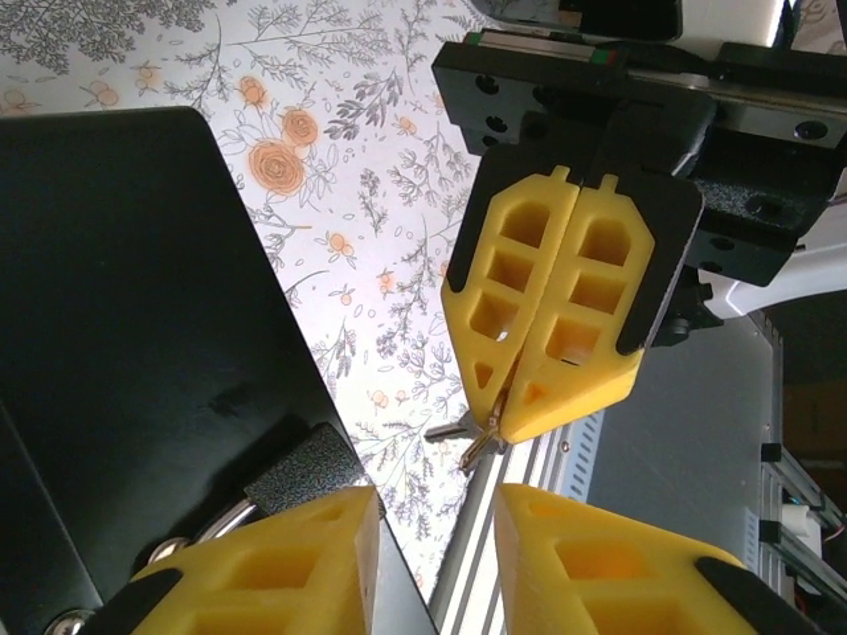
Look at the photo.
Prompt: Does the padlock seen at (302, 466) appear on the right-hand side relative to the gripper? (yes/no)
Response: no

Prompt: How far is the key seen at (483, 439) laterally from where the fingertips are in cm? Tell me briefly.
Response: 1.2 cm to the right.

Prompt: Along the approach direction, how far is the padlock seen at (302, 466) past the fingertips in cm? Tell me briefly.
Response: 3.2 cm ahead.

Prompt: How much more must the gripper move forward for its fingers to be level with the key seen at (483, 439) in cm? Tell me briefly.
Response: Around 3.0 cm to go.

